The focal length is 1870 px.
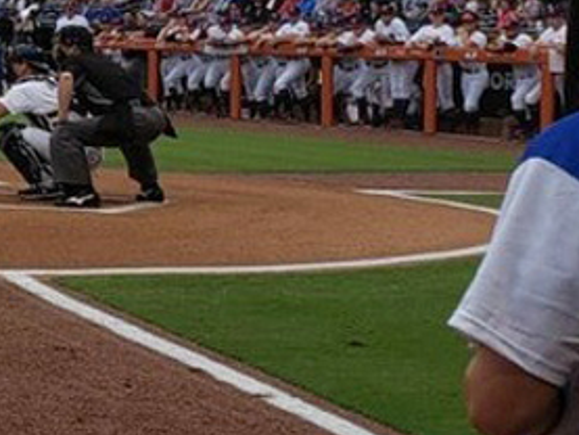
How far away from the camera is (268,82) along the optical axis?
2825 cm

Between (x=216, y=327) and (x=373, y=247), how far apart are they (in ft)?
11.2

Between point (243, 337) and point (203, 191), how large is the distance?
23.9ft

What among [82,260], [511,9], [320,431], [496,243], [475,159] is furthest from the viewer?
[511,9]

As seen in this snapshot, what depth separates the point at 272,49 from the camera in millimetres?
27901

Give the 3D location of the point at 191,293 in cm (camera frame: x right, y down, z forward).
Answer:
(-53, 41, 1010)

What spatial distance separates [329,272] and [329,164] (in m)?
9.35

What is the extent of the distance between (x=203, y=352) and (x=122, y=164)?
36.3ft

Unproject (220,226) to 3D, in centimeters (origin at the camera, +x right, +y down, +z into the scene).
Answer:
(-49, 7, 1315)

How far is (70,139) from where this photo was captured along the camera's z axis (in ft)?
46.0

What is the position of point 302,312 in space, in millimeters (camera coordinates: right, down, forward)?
(64, 486, 9601)

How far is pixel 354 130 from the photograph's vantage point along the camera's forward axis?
85.9 ft

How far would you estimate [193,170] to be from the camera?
19.0 m

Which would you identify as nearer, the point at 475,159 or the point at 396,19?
the point at 475,159

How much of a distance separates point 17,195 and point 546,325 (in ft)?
42.3

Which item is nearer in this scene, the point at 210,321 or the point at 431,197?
the point at 210,321

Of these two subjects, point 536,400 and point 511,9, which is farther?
point 511,9

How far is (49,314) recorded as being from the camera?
361 inches

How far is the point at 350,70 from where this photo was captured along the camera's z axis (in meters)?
27.0

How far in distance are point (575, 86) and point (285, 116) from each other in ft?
86.1

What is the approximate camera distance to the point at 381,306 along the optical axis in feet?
32.4

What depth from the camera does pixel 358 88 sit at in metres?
26.6

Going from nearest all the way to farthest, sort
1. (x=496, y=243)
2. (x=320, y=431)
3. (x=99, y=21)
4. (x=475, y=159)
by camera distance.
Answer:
(x=496, y=243), (x=320, y=431), (x=475, y=159), (x=99, y=21)
